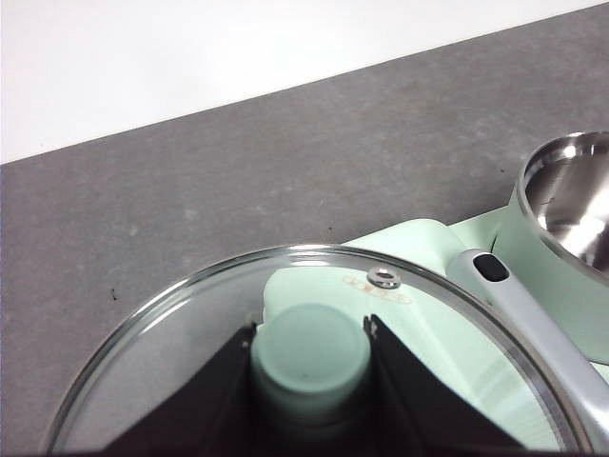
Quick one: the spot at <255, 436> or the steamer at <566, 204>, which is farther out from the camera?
The more distant is the steamer at <566, 204>.
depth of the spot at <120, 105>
Roughly 58.6cm from the viewpoint.
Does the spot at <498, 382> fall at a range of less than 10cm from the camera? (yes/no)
No.
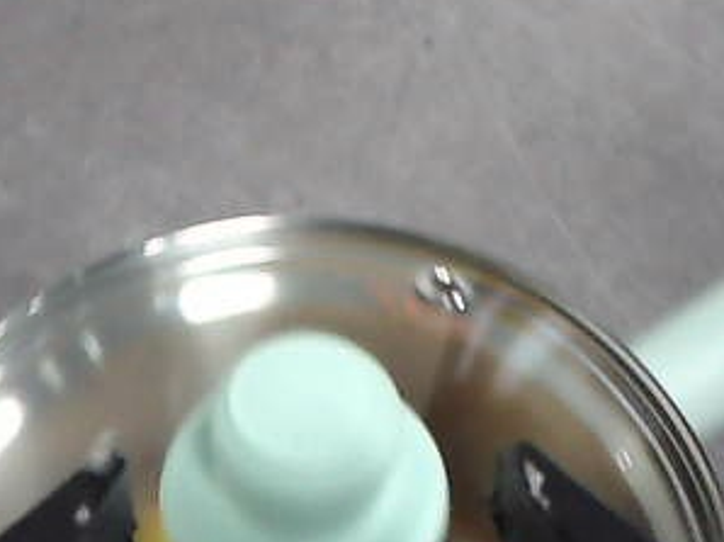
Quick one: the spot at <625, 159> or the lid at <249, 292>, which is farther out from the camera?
The more distant is the spot at <625, 159>.
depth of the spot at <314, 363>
Roughly 18.2cm from the viewpoint.
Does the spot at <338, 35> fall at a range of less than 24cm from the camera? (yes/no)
No.
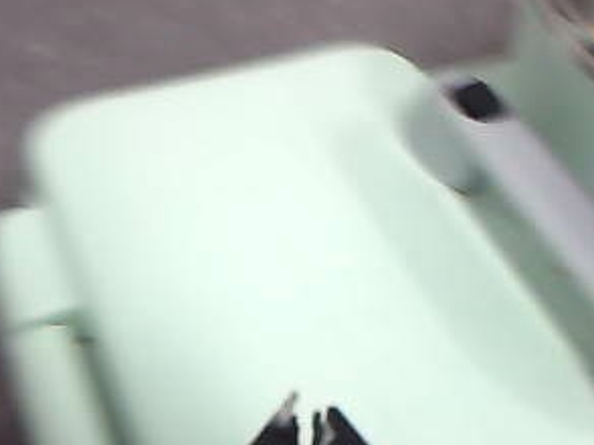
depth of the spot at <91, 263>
Roughly 30.3cm from the viewpoint.
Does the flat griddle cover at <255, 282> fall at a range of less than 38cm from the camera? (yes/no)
Yes.
